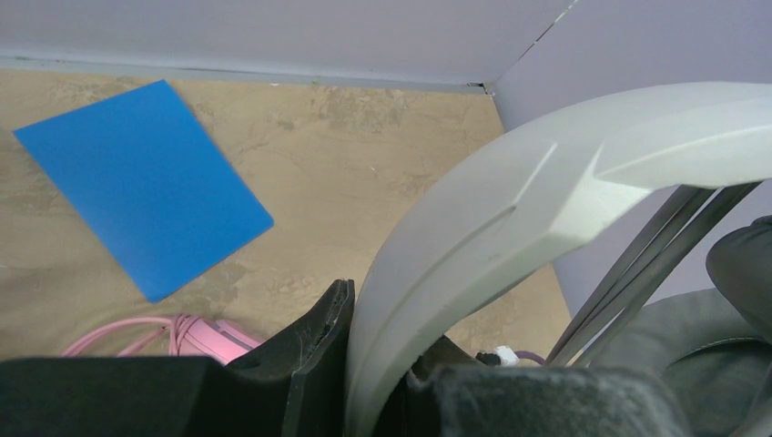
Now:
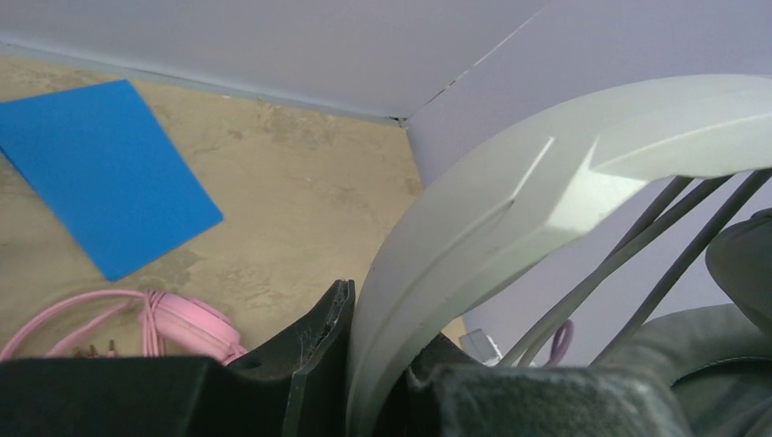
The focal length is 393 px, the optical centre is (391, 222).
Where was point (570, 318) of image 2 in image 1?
hidden
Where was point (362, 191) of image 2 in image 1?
[439, 177]
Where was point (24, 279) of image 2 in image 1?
[67, 304]
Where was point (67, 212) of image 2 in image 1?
[107, 230]
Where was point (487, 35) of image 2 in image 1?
out of view
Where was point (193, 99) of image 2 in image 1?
[238, 92]
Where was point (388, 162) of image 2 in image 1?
[471, 138]
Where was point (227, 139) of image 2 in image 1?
[276, 132]
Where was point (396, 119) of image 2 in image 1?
[480, 85]
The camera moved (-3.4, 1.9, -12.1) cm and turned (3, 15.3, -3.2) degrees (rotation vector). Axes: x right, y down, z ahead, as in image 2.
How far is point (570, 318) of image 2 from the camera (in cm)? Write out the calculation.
In image 1: hidden, so can't triangulate
Depth by eye ≈ 67.3 cm
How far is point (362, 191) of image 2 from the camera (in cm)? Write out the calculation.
In image 1: (439, 177)
Lens distortion: small
With the camera's turn undone = (439, 177) rotated by (-3, -15.3, 3.2) degrees = (335, 198)
Parallax in x = 335 − 362 = -27 px
Pixels from centre = 335 − 391 = -56 px
Depth = (focal length × move right − pixels from centre × move ahead) ÷ parallax = (393 × (-3.4) − (-56) × (-12.1)) ÷ (-27) = (-1336.2 − 677.6) ÷ (-27) = -2013.8 ÷ (-27) = 74.6 cm
